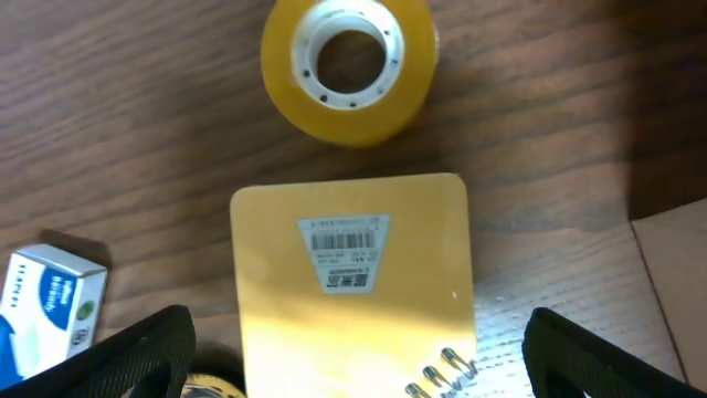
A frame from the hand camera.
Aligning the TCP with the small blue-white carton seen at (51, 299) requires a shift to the left.
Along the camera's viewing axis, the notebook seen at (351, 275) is 4.6 inches out.
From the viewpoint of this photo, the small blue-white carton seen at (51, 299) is 5.0 inches away.
